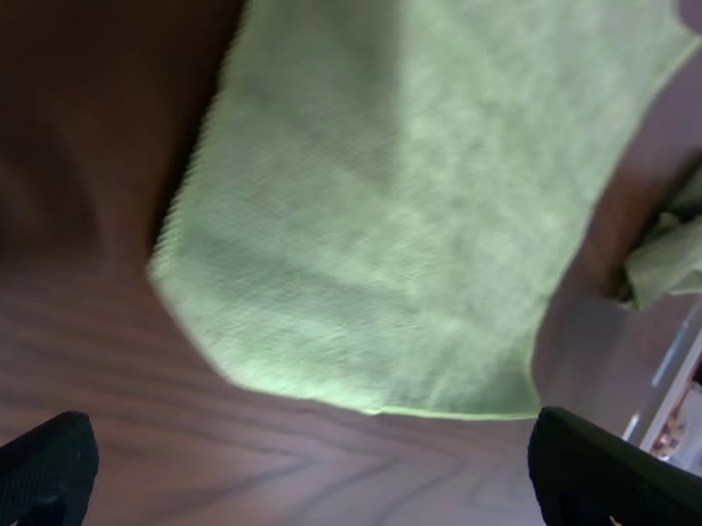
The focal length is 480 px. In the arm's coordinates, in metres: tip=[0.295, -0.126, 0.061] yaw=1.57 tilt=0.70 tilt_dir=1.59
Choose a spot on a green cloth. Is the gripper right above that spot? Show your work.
Green cloth: pixel (421, 122)
Going straight down, the gripper lands at: (168, 313)
Error right in the picture ≈ 0.120 m
Error up in the picture ≈ 0.041 m
Picture right, in the arm's axes = (cos(yaw), sin(yaw)) = (cos(1.57), sin(1.57)) = (0.001, 1.000)
Picture up, in the arm's axes = (-sin(yaw), cos(yaw)) = (-1.000, 0.001)
Move = error right · picture right + error up · picture up = 0.120 · (0.001, 1.000) + 0.041 · (-1.000, 0.001) = (-0.041, 0.120) m
Goal = tip + move = (0.295, -0.126) + (-0.041, 0.120) = (0.254, -0.006) m
Distance to move = √((-0.041)² + 0.120²) = 0.127 m
Lined up (within 0.02 m)? 0.127 ≥ 0.02, so no
